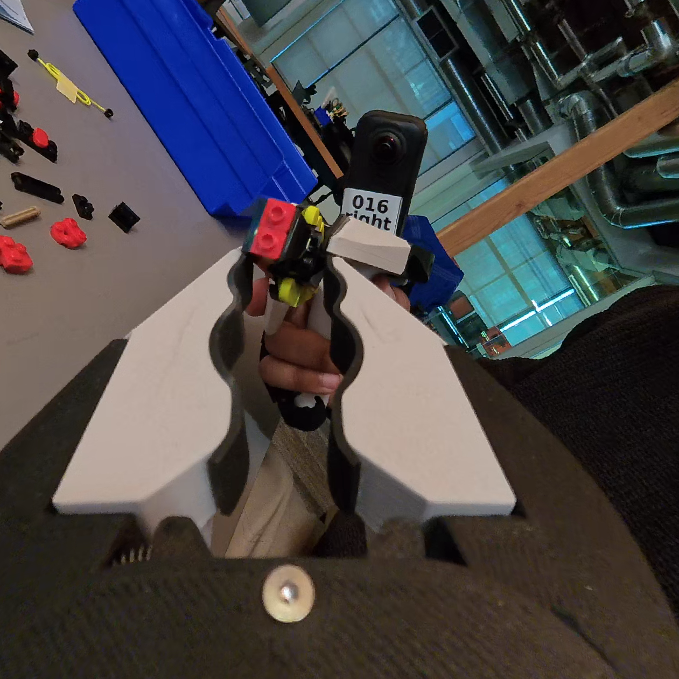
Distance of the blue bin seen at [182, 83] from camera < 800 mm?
Yes.

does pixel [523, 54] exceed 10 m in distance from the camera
No.

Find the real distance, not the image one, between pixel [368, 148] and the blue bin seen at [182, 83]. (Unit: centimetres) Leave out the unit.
25.8

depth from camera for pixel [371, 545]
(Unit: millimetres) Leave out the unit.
62

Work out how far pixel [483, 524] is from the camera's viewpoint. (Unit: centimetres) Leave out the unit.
6.7

